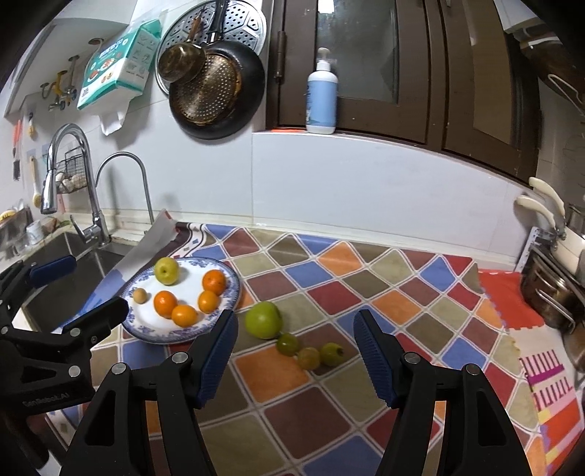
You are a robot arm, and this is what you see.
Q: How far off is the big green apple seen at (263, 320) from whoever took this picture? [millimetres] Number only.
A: 263
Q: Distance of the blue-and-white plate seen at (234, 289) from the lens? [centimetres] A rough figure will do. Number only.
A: 35
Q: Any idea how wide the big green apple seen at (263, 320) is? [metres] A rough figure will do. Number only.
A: 0.05
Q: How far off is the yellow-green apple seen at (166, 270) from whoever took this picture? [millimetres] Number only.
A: 338
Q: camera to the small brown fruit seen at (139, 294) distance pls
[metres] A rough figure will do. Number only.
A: 0.30
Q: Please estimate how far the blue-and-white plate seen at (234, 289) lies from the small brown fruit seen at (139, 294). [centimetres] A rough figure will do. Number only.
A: 16
